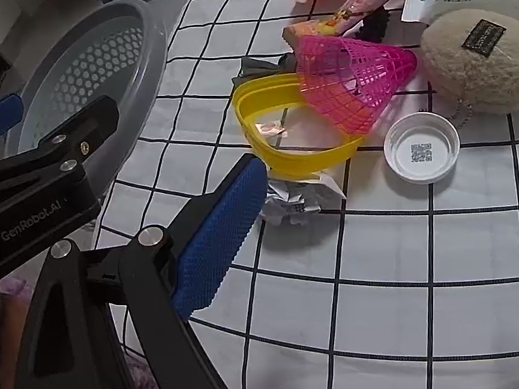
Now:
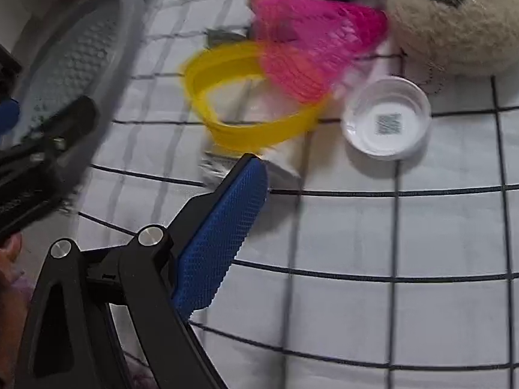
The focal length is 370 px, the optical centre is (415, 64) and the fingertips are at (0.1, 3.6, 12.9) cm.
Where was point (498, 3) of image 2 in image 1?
out of view
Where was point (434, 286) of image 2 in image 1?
[464, 289]
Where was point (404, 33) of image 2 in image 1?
[439, 76]
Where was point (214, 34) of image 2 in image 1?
[246, 61]
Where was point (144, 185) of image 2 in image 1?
[174, 202]
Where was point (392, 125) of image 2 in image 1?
[424, 154]
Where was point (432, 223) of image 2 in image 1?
[462, 237]
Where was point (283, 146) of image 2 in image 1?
[329, 171]
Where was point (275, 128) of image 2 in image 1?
[327, 155]
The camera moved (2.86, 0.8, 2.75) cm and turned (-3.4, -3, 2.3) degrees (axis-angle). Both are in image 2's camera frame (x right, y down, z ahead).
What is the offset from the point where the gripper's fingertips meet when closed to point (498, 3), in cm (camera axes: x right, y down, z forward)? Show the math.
In image 1: out of view, so can't triangulate
Depth ≈ 16.1 cm
Right of the camera = (x - centre x) × depth / focal length = (498 - 415) × 16.1 / 370 = 3.6 cm
Down from the camera = (y - centre y) × depth / focal length = (3 - 64) × 16.1 / 370 = -2.7 cm
Offset = (right, down, depth) - fingertips = (3.6, -2.7, 16.1) - (0.1, 3.6, 12.9) = (3.5, -6.3, 3.2) cm
Between the fingers? no
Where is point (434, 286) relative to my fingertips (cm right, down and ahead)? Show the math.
In image 1: (464, 289)
Lens distortion: too large to triangulate
Depth ≈ 13.0 cm
Right of the camera ≈ 0.8 cm
Down from the camera ≈ 9.0 cm
Offset = (right, down, depth) - fingertips = (0.8, 9.0, 13.0) - (0.1, 3.6, 12.9) = (0.7, 5.4, 0.1) cm
Between the fingers? no
